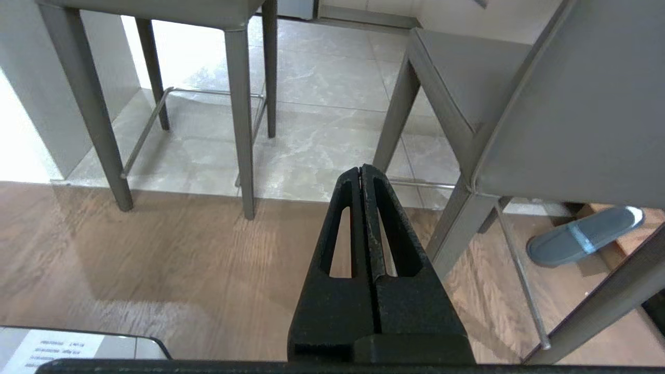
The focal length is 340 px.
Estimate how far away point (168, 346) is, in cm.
71.8
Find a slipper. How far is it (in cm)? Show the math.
Position in the image: (582, 236)
Opposite edges: (580, 218), (592, 253)
Size in the image = sqrt((592 - 580)^2 + (253 - 218)^2) = 37 px
Actual size ≈ 10.4 cm
Depth = focal length * actual size / size in the image = 340 * 10.4 / 37 = 95.6 cm
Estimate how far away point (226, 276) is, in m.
0.857
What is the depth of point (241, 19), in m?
0.629
